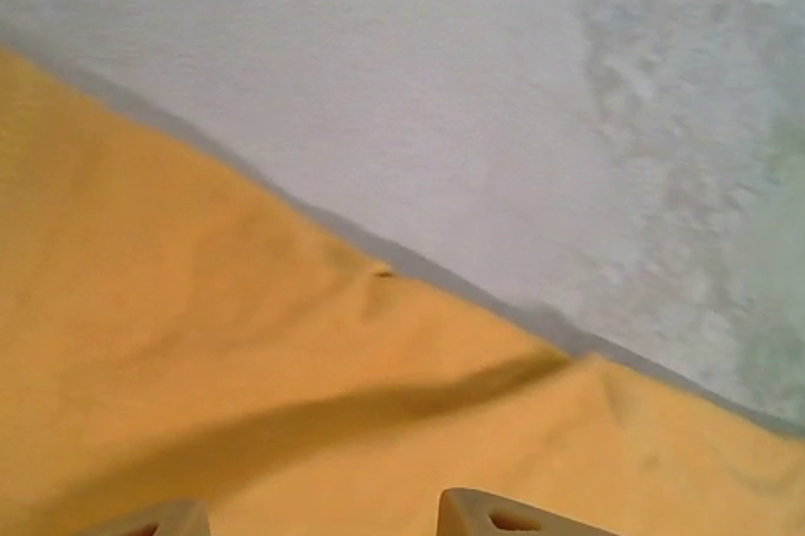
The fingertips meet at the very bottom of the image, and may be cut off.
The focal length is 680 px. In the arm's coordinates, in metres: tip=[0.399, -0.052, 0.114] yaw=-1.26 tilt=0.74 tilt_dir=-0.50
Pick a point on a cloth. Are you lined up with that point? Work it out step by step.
Cloth: at (44, 323)
Going straight down, the gripper lands at: (115, 416)
Error right in the picture: about -0.018 m
Error up in the picture: about 0.024 m
Picture right, in the arm's axes = (cos(yaw), sin(yaw)) = (cos(-1.26), sin(-1.26)) = (0.306, -0.952)
Picture up, in the arm's axes = (-sin(yaw), cos(yaw)) = (0.952, 0.306)
Move = error right * picture right + error up * picture up = -0.018 * (0.306, -0.952) + 0.024 * (0.952, 0.306) = (0.017, 0.024) m
Goal = tip + move = (0.399, -0.052) + (0.017, 0.024) = (0.416, -0.028) m
Length of the move = sqrt(0.017^2 + 0.024^2) = 0.029 m
Lined up (within 0.02 m)? 0.029 >= 0.02, so no
